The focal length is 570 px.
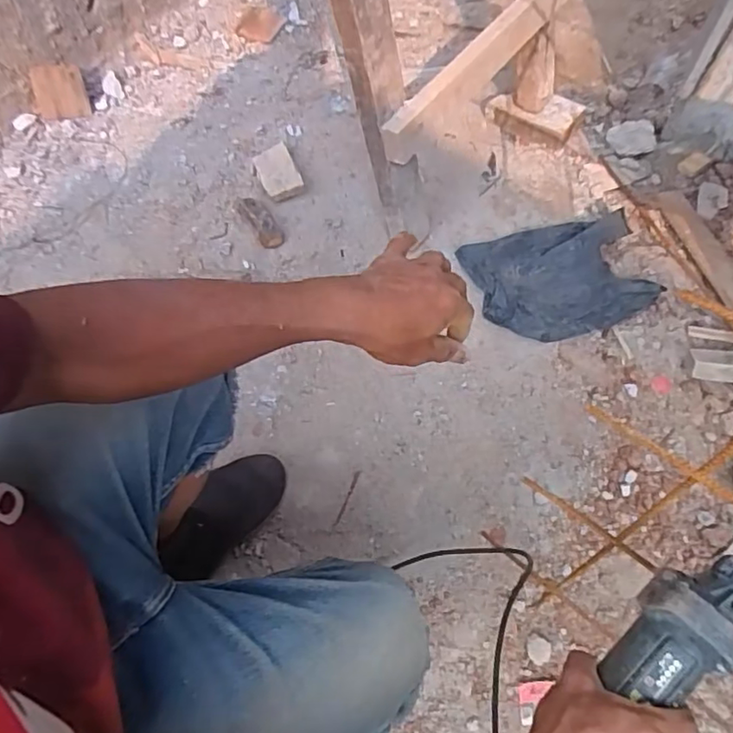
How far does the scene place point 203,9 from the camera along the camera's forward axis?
4.246 feet

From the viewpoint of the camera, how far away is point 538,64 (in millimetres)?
1009

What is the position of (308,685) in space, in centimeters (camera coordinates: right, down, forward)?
(-4.7, 26.0, 46.5)

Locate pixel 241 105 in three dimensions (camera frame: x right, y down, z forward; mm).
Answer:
(-251, -526, 1149)

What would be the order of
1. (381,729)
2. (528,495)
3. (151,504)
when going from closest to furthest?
1. (151,504)
2. (381,729)
3. (528,495)

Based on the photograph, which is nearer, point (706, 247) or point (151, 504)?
point (151, 504)

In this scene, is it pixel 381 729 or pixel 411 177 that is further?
pixel 411 177

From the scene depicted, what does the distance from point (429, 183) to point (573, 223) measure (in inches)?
10.57

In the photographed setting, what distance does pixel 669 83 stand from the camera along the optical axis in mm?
1174

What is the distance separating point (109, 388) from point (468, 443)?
1.842 ft

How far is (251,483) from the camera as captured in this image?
2.527ft

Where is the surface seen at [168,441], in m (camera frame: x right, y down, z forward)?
(-0.160, 0.061, 0.464)

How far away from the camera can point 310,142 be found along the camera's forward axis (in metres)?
1.099

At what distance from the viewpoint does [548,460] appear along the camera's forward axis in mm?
831

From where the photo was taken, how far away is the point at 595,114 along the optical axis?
1.164 m

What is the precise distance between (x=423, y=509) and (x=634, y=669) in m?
0.387

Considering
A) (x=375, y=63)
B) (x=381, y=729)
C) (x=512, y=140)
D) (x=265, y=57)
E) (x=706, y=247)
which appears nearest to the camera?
(x=381, y=729)

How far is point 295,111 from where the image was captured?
1135 mm

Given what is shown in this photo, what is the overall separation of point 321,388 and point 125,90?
2.623 feet

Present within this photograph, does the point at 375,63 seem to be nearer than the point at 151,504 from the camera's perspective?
No

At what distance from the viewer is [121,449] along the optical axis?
43.9 cm

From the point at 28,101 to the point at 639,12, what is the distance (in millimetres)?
1313

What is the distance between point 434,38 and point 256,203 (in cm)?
64.9
